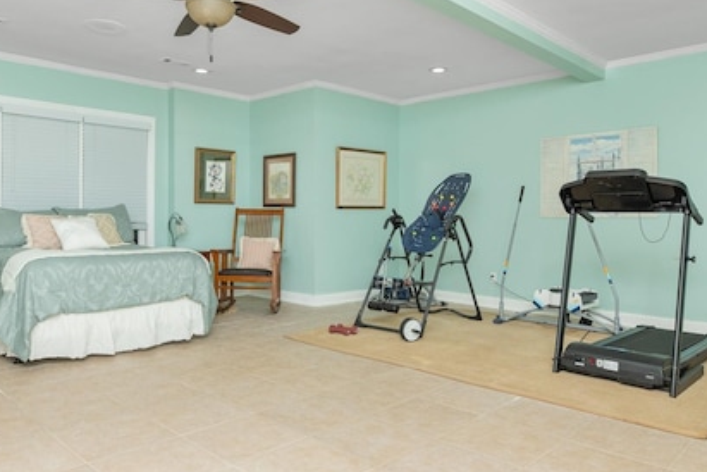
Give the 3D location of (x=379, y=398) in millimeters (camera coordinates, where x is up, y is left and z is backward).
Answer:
(-936, -145, -3227)

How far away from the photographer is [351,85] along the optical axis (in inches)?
250

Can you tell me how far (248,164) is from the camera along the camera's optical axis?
23.0 ft

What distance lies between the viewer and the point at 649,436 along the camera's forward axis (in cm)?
274

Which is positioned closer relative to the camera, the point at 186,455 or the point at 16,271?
the point at 186,455

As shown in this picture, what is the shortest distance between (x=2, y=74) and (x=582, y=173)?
5.73 m

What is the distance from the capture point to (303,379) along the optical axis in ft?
11.6

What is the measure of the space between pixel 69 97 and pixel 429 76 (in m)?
3.78

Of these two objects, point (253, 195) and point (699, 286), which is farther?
point (253, 195)

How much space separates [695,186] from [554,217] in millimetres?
1283

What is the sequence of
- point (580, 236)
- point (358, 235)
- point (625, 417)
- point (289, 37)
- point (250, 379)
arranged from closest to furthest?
point (625, 417) < point (250, 379) < point (289, 37) < point (580, 236) < point (358, 235)

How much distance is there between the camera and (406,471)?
232 cm

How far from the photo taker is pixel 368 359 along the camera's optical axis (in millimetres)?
4091

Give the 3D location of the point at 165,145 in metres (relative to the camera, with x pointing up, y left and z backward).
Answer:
(1.05, 2.18, -6.26)

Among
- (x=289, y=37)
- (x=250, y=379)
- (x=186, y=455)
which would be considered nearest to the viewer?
(x=186, y=455)

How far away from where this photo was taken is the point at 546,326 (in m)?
5.34

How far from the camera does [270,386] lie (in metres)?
3.39

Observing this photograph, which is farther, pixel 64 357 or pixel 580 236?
pixel 580 236

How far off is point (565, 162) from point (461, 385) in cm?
315

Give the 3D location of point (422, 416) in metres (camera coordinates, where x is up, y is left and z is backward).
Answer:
(-0.95, -0.36, -2.97)

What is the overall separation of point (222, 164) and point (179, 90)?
1008 mm

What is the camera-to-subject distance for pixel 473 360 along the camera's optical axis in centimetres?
402

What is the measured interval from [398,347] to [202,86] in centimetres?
393
